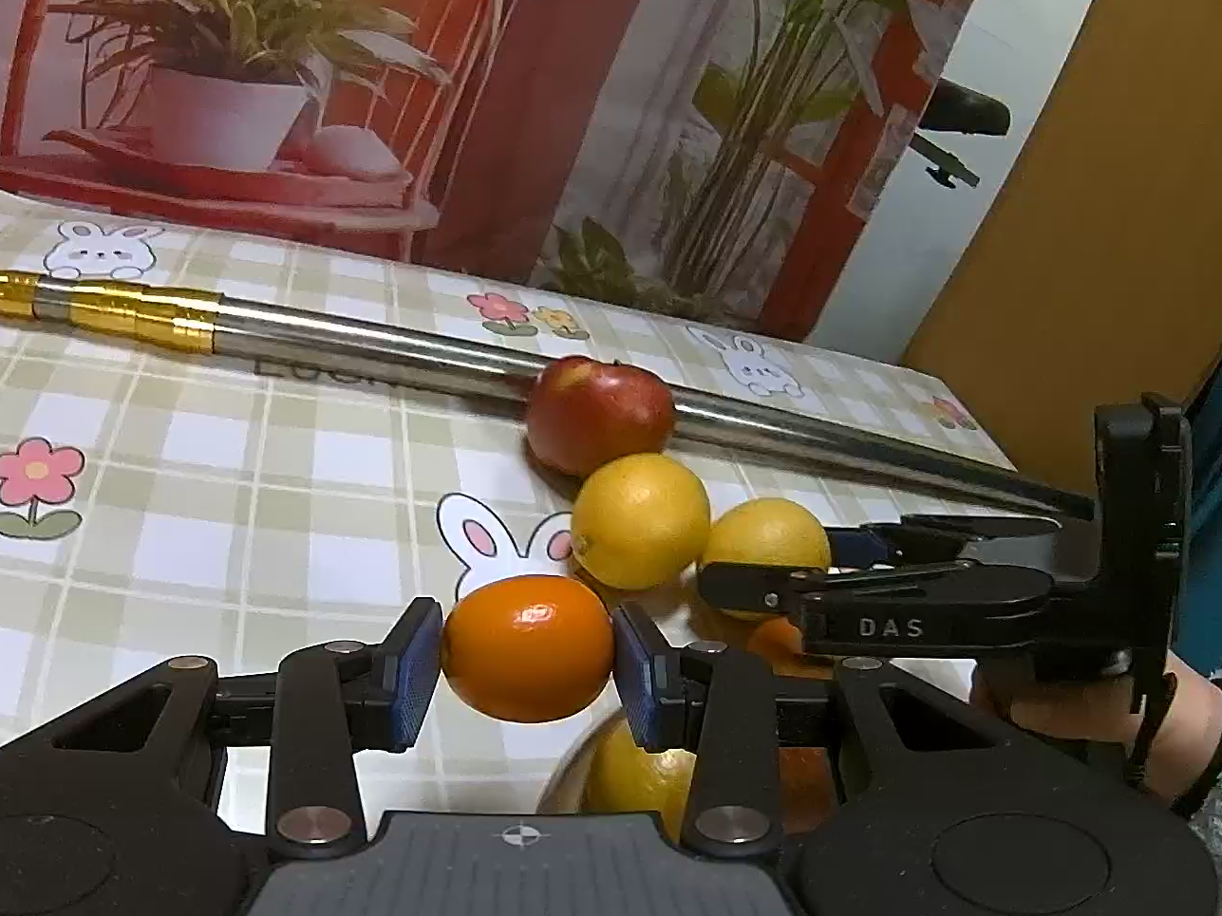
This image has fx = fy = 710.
Which side of the photo, top or bottom, should a crop start from so that the yellow-green fruit seen at [628, 780] disappears before the lemon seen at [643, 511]?
bottom
Would a depth camera at this viewpoint give the small orange seen at [527, 647] a greater depth reading than the lemon?
no
If objects were handed over in order from the top of the image to the bottom, which of the lemon or the yellow-green fruit seen at [628, 780] would be handed over last?
the yellow-green fruit
If the rule is 'grab the yellow-green fruit seen at [628, 780] unless it is farther from the camera than the lemon', should the yellow-green fruit seen at [628, 780] be grabbed?
yes
